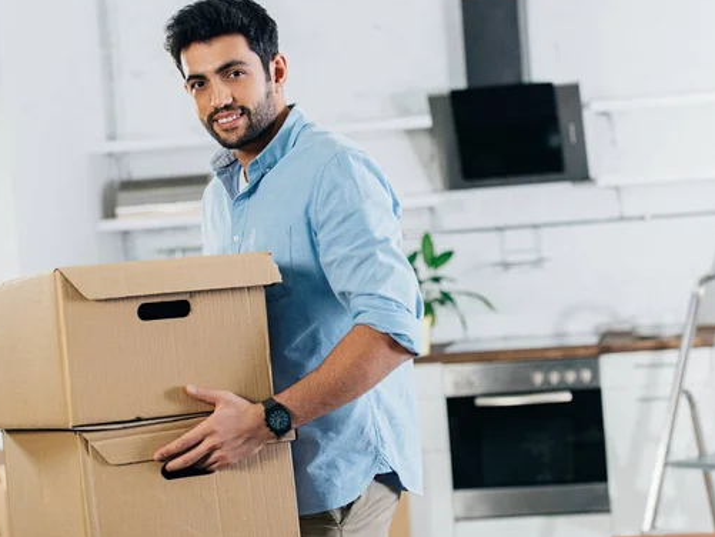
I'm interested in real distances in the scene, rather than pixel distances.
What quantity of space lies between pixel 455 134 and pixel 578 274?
2.51ft

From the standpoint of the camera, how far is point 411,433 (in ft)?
5.79

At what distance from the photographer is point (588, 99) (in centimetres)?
514

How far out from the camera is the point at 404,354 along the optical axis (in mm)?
1601

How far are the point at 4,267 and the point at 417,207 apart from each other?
1.76 meters

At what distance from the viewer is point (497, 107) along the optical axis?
4.89 metres

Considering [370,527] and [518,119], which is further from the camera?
[518,119]

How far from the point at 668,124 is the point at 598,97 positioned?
30 centimetres

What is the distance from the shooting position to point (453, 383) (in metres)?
4.55

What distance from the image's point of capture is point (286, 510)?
61.1 inches

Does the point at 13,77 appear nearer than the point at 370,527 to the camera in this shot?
No

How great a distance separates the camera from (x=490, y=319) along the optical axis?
519cm

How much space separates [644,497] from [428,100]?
177cm

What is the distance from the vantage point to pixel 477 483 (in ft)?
14.9

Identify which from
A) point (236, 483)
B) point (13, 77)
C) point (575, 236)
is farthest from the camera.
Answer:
point (575, 236)

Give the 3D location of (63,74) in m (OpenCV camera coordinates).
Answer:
(-1.14, -0.75, 4.92)

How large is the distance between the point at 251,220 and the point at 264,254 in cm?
21

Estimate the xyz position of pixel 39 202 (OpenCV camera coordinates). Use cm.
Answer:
(-113, -24, 451)

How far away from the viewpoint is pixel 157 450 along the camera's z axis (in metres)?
1.47

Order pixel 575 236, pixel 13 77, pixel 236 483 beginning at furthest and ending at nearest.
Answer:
pixel 575 236, pixel 13 77, pixel 236 483

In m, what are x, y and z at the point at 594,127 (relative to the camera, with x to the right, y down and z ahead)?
(0.95, -0.57, 5.13)

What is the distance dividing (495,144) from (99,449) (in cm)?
365

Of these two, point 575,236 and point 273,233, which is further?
point 575,236
